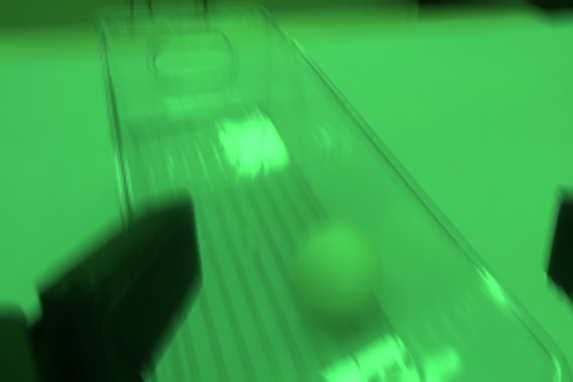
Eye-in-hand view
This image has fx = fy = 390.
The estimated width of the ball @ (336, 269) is 1.6 in.
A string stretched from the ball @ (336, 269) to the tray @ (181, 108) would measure 7.7 in.
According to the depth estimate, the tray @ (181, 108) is 11.3 in from the camera.
